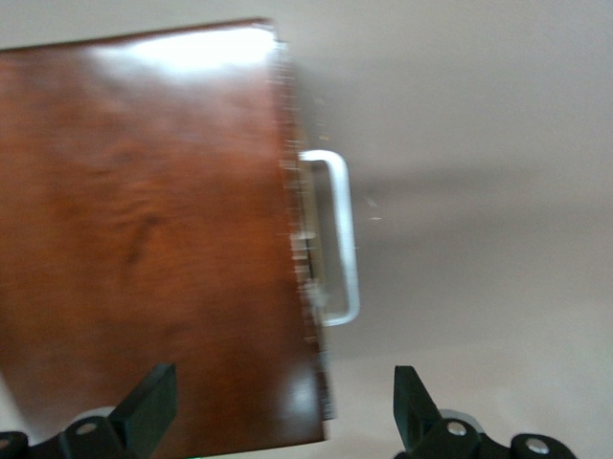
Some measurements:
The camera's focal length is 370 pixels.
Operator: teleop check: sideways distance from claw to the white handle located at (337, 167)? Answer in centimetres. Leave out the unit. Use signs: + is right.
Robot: 3.5
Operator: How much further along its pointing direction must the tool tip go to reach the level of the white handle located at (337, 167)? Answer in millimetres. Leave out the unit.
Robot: 170
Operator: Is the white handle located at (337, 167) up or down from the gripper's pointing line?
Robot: up
